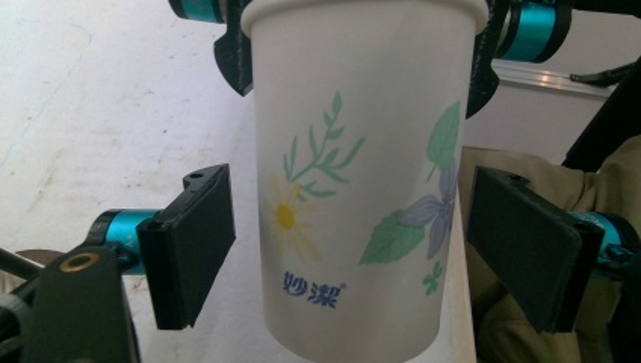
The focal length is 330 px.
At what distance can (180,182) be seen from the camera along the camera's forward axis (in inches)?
8.65

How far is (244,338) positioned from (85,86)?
23.8cm

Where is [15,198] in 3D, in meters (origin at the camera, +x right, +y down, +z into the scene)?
(-0.199, 0.011, 0.213)

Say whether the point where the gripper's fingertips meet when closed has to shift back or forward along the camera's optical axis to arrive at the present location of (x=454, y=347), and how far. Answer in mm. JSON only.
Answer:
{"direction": "forward", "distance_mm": 57}

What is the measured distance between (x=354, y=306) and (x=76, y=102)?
287mm

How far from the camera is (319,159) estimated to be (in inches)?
2.48

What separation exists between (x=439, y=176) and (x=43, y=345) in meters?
0.071

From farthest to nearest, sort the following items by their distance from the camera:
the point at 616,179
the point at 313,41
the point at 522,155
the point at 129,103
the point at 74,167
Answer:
the point at 522,155, the point at 616,179, the point at 129,103, the point at 74,167, the point at 313,41

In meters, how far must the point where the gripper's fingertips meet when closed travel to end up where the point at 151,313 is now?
0.137

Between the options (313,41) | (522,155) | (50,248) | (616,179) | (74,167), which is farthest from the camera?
(522,155)

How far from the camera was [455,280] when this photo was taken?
0.188m

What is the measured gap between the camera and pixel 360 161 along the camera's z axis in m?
0.062

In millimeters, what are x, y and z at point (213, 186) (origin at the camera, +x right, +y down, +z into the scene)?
(-30, 1, 92)

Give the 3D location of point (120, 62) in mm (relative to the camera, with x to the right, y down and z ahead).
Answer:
(-172, -102, 279)

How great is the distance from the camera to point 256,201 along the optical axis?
0.212 meters

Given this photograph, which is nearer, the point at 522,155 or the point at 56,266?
the point at 56,266

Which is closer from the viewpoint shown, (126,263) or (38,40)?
(126,263)

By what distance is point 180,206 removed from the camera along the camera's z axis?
7.9cm

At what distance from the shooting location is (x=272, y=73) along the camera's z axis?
0.218 feet

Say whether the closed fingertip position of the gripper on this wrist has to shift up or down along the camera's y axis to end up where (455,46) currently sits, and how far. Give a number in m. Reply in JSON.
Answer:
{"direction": "up", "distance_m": 0.034}

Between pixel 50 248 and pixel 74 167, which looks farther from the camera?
pixel 74 167

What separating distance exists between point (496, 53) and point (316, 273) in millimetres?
84

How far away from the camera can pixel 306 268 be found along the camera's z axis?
0.070 m

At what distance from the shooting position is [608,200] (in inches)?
11.28

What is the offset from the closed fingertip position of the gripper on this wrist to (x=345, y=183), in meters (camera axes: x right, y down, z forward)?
(-0.005, -0.007, -0.050)

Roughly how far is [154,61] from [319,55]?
10.78 inches
